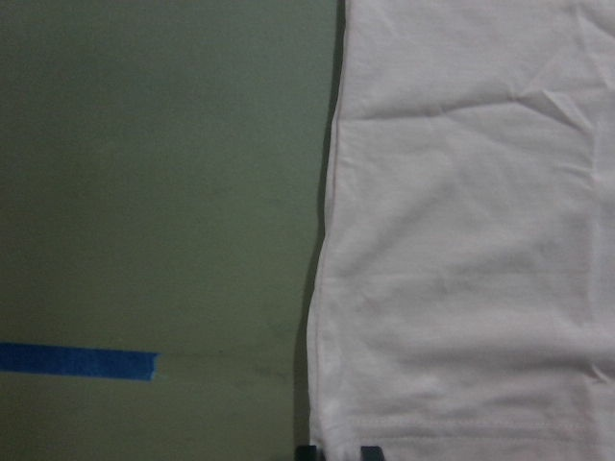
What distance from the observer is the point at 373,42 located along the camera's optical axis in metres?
0.175

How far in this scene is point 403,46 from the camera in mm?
176

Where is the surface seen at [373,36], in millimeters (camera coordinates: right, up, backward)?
(26, 77, -175)

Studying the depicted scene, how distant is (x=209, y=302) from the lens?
0.165m

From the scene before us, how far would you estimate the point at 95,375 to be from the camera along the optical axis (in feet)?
0.525

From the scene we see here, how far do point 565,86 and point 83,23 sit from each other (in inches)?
7.46

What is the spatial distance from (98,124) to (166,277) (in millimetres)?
62

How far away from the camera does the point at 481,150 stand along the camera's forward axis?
17.6 centimetres

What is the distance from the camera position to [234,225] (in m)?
0.167

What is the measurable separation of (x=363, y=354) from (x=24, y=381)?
122 mm

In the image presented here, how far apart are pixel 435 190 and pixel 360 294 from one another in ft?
0.163

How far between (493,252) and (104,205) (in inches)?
5.83

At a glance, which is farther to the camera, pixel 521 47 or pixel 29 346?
pixel 521 47

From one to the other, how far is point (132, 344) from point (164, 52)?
0.109 metres

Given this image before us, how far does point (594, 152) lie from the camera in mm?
179

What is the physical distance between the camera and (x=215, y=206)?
0.167 meters

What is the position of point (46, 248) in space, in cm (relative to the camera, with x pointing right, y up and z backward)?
(-9.4, -0.5, -16.1)

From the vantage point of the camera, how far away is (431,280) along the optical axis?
171 millimetres

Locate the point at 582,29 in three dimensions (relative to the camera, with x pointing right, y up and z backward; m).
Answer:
(0.112, 0.084, -0.182)

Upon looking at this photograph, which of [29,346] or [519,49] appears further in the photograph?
[519,49]
